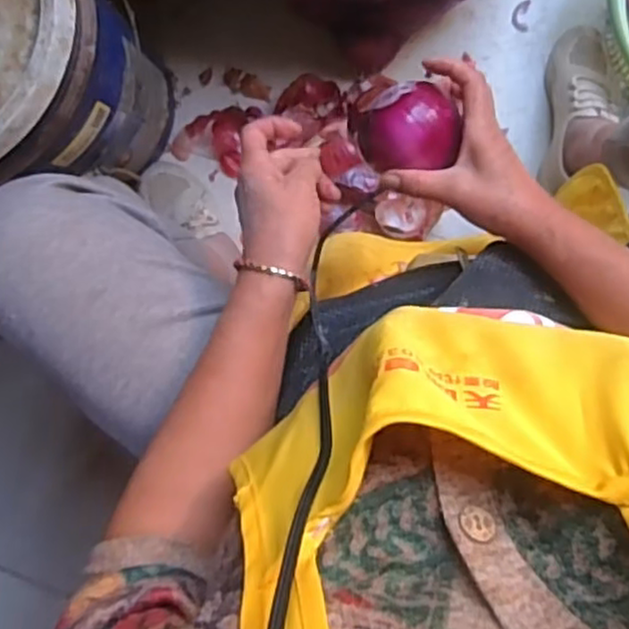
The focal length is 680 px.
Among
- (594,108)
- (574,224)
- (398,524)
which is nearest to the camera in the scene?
(398,524)

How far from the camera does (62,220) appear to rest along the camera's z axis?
0.532 m

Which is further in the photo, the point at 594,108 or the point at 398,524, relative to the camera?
the point at 594,108

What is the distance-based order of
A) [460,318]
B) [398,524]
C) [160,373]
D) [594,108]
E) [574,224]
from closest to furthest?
1. [398,524]
2. [460,318]
3. [574,224]
4. [160,373]
5. [594,108]

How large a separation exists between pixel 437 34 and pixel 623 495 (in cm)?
78.5

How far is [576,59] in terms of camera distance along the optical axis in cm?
84.2

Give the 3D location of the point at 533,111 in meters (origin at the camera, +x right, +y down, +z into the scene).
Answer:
(0.307, -0.285, 0.899)

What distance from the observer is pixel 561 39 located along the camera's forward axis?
2.823ft

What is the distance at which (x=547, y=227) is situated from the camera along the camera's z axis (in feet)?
1.528

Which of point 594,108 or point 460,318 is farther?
point 594,108

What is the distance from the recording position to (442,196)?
487mm

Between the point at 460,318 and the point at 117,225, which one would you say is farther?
the point at 117,225

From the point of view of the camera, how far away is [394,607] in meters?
0.277

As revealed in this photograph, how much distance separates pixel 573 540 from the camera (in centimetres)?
28.6

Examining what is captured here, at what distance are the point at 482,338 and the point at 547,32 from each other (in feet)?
2.293

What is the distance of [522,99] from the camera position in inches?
35.30

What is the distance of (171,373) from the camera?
53.5cm

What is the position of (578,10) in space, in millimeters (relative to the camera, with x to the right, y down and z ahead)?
(375, -429, 876)

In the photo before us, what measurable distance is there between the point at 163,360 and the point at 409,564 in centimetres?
27.7

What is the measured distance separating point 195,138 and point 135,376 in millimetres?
482

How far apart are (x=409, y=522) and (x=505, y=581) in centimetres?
4.5

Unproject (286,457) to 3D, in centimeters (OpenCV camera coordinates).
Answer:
(-1.3, 6.6, 37.2)

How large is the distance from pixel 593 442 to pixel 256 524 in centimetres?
14.9
